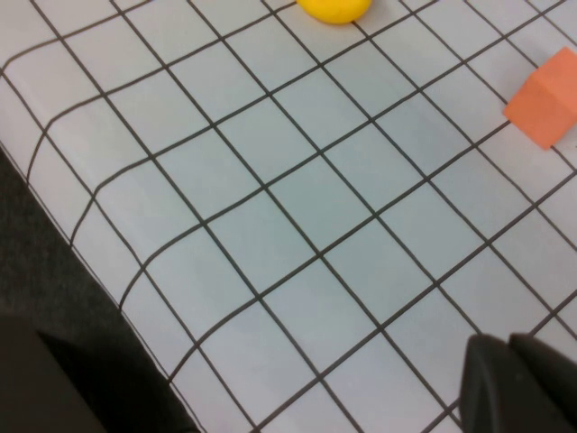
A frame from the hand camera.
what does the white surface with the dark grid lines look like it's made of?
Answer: cloth or some soft sheet
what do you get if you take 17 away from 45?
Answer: 45 minus 17 is 28.
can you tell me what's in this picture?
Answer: a white surface with a dark grid pattern has an orange block and a rounded yellow object on it, with dark gripper parts showing at the bottom corners.
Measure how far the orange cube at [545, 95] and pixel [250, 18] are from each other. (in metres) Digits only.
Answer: 0.184
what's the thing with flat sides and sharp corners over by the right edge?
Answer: it looks like an orange block.
